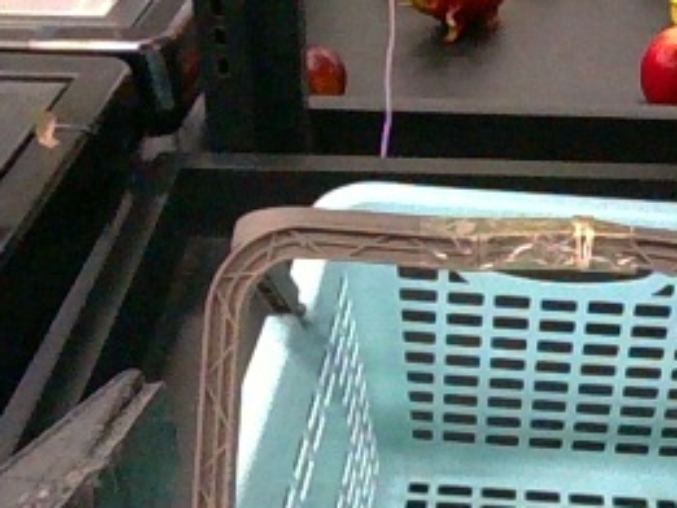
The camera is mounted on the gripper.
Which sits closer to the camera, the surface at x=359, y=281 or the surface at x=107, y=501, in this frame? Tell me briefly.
Looks like the surface at x=107, y=501.
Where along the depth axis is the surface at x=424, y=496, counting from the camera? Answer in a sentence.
It's about 66.4 centimeters away.
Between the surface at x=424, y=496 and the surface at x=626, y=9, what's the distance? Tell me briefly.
Somewhere around 87.9 centimeters.
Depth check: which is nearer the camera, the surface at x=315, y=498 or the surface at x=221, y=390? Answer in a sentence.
The surface at x=221, y=390 is closest.
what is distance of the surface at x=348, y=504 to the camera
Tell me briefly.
Depth: 58.7 centimeters.
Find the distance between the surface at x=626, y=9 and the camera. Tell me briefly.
Close to 132.5 centimeters.
